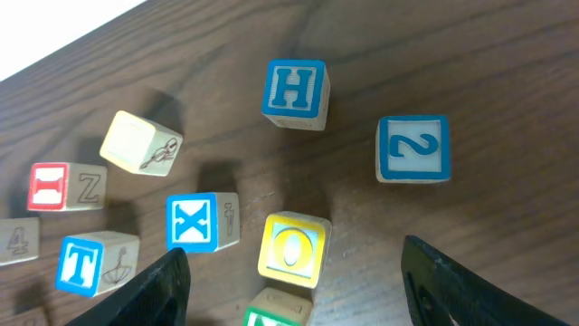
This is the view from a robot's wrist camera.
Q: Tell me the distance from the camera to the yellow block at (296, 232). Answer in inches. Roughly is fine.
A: 6 inches.
